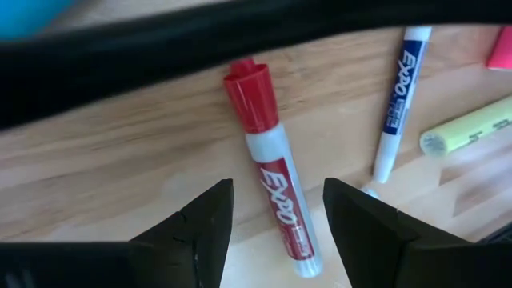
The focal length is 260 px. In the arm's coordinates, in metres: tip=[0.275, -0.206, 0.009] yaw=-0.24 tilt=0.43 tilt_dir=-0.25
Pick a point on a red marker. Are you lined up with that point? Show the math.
Red marker: at (270, 163)
Going straight down, the gripper lands at: (276, 186)
Offset right in the image ≈ -0.003 m
Offset up in the image ≈ 0.012 m
Image right, in the arm's axes = (cos(yaw), sin(yaw)) = (cos(-0.24), sin(-0.24)) = (0.971, -0.238)
Image up, in the arm's axes = (-sin(yaw), cos(yaw)) = (0.238, 0.971)
Move = offset right × image right + offset up × image up = -0.003 × (0.971, -0.238) + 0.012 × (0.238, 0.971) = (0.000, 0.012) m
Target = tip + move = (0.275, -0.206) + (0.000, 0.012) = (0.275, -0.194) m
Length of the move = √(0.000² + 0.012²) = 0.012 m
Lined up (within 0.02 m)? 0.012 < 0.02, so yes
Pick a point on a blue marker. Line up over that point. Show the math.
Blue marker: at (399, 101)
Going straight down, the gripper lands at: (276, 186)
Offset right in the image ≈ 0.076 m
Offset up in the image ≈ 0.031 m
Image right, in the arm's axes = (cos(yaw), sin(yaw)) = (cos(-0.24), sin(-0.24)) = (0.971, -0.238)
Image up, in the arm's axes = (-sin(yaw), cos(yaw)) = (0.238, 0.971)
Move = offset right × image right + offset up × image up = 0.076 × (0.971, -0.238) + 0.031 × (0.238, 0.971) = (0.081, 0.012) m
Target = tip + move = (0.275, -0.206) + (0.081, 0.012) = (0.356, -0.194) m
Length of the move = √(0.081² + 0.012²) = 0.082 m
Lined up before moving (within 0.02 m)? 0.082 ≥ 0.02, so no
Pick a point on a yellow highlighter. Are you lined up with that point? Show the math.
Yellow highlighter: at (469, 127)
Going straight down, the gripper lands at: (276, 186)
Offset right in the image ≈ 0.131 m
Offset up in the image ≈ 0.012 m
Image right, in the arm's axes = (cos(yaw), sin(yaw)) = (cos(-0.24), sin(-0.24)) = (0.971, -0.238)
Image up, in the arm's axes = (-sin(yaw), cos(yaw)) = (0.238, 0.971)
Move = offset right × image right + offset up × image up = 0.131 × (0.971, -0.238) + 0.012 × (0.238, 0.971) = (0.130, -0.020) m
Target = tip + move = (0.275, -0.206) + (0.130, -0.020) = (0.405, -0.226) m
Length of the move = √(0.130² + (-0.020)²) = 0.132 m
Lined up (within 0.02 m)? 0.132 ≥ 0.02, so no
